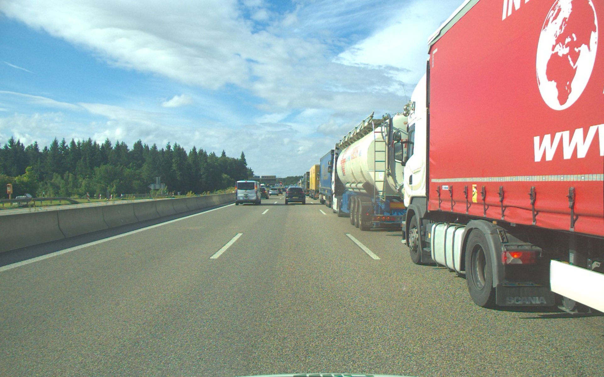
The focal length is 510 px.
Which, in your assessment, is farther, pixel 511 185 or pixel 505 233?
pixel 505 233

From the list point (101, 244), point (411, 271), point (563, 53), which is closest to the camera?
point (563, 53)

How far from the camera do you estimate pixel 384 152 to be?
16.2 metres

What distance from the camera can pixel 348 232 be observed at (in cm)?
1751

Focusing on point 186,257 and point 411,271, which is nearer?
point 411,271

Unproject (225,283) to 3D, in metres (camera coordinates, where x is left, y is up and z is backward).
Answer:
(1.31, -1.50, -8.13)

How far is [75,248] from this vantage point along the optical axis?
41.1 feet

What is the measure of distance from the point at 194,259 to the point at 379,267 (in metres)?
3.88

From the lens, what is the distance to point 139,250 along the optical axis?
12.1 meters

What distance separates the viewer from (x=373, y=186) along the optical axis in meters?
17.9

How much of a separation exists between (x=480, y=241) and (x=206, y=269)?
16.1 ft

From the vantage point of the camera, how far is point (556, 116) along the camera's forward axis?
186 inches

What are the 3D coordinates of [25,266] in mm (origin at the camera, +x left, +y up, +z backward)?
(5323, -1467, -9620)

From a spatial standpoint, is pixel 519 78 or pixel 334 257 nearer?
pixel 519 78

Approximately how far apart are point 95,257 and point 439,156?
7387 mm

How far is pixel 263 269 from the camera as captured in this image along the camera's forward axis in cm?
938

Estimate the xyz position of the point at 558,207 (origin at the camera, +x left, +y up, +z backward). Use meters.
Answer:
(-2.35, -0.20, -4.74)

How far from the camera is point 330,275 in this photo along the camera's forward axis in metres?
8.72

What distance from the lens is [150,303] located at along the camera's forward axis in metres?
6.61

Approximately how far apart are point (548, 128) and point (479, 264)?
2.38m

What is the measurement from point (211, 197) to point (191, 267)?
3299cm

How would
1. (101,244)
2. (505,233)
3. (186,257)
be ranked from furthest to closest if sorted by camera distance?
1. (101,244)
2. (186,257)
3. (505,233)

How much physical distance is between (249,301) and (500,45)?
4.40 m
